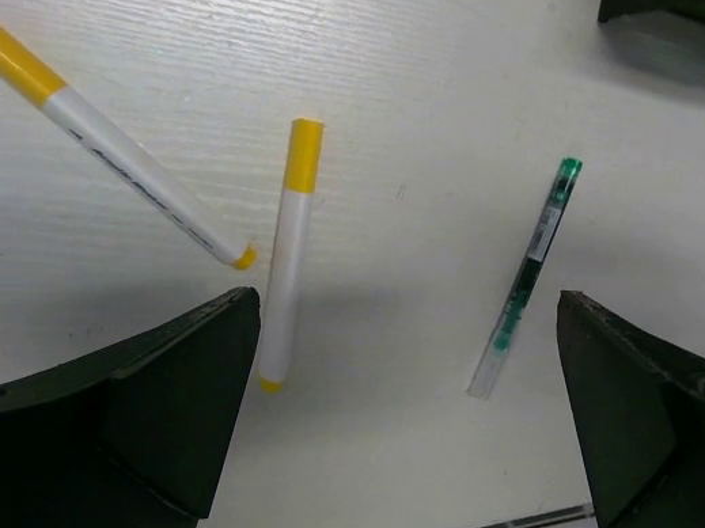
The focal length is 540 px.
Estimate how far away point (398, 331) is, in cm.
27.1
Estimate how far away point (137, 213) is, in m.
0.207
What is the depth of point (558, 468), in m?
0.348
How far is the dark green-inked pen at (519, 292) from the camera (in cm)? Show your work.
True size ≈ 14.3 cm
Endpoints: (477, 397), (575, 159)
Apparent size = √((575 - 477)² + (397 - 159)²) = 257 px
Depth = focal length × true size / apparent size = 540 × 14.3 / 257 = 30.0 cm
